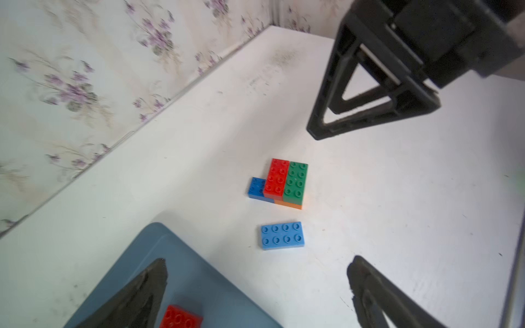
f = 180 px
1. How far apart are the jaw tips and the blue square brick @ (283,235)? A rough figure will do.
0.20 m, roughly.
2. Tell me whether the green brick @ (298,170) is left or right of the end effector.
Right.
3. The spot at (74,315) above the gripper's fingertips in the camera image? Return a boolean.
False.
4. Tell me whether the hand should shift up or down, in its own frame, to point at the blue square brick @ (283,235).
It's down.
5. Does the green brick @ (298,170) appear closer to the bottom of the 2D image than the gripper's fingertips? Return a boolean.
False.
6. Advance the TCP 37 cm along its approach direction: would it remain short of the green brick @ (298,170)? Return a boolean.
False
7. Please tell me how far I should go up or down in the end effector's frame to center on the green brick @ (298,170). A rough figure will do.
Move the gripper 0.06 m down.
